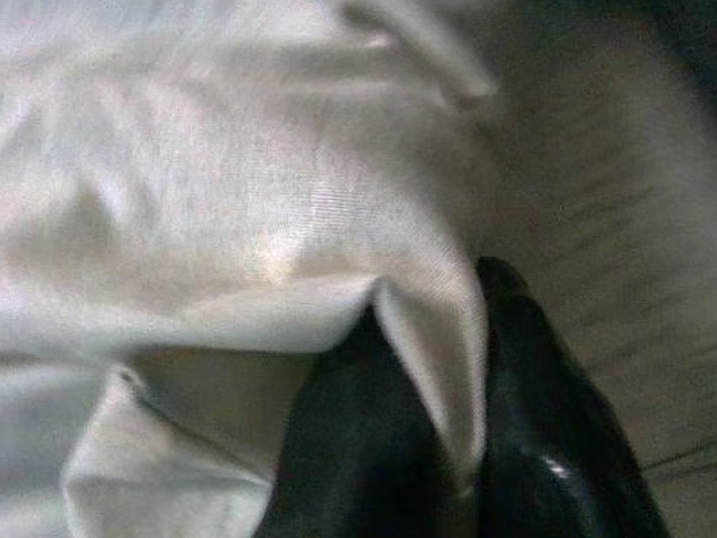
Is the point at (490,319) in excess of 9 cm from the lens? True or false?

False

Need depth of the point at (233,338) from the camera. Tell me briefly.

Looks like 6.9 cm.

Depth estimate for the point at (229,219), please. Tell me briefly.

Roughly 7.9 cm.

